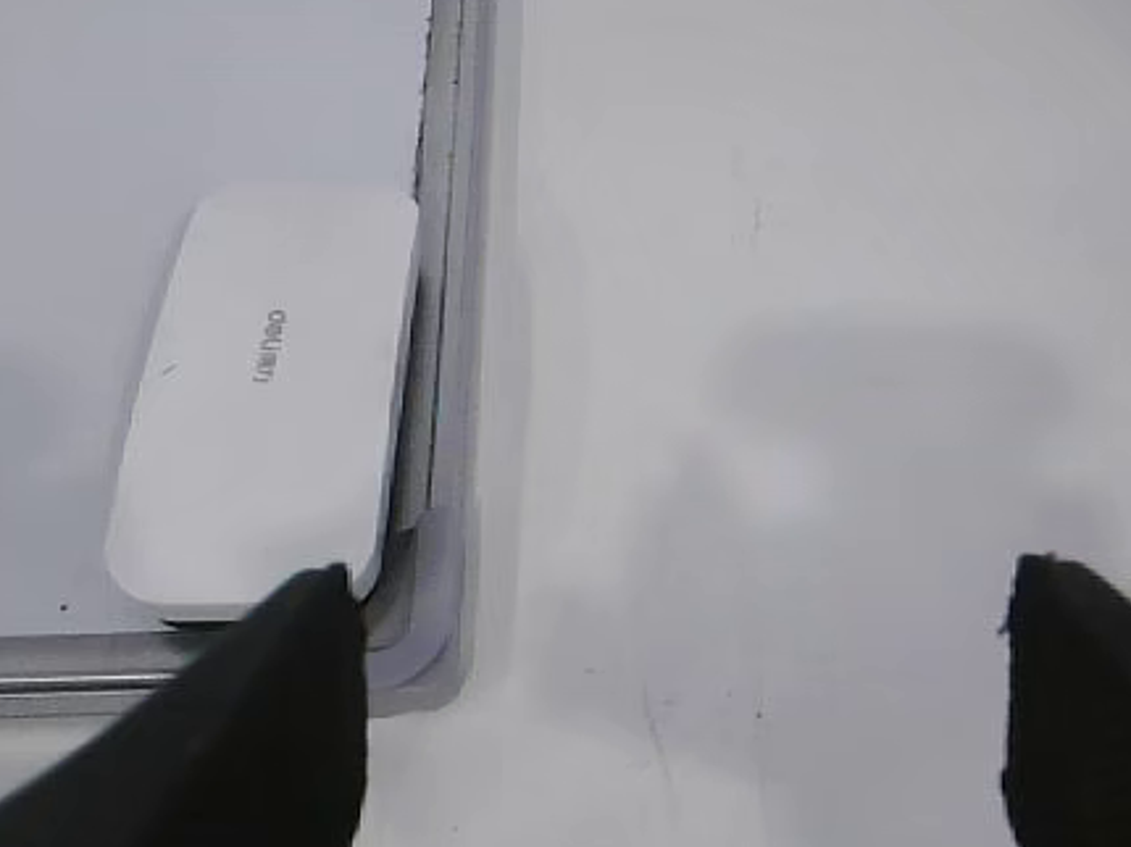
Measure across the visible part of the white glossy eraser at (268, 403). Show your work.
True size ~ 6.4 cm
Opposite edges: (140, 386), (396, 420)
Size in pixels = sqrt((396 - 140)**2 + (420 - 386)**2) = 258 px
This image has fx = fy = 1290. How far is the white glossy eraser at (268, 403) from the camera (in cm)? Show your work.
Depth = focal length * true size / size in pixels = 1290 * 6.4 / 258 = 32.0 cm
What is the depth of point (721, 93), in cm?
45.2
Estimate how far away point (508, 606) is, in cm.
33.4
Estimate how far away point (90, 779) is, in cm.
8.3
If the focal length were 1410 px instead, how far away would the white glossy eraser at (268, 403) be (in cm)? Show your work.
Depth = focal length * true size / size in pixels = 1410 * 6.4 / 258 = 35.0 cm
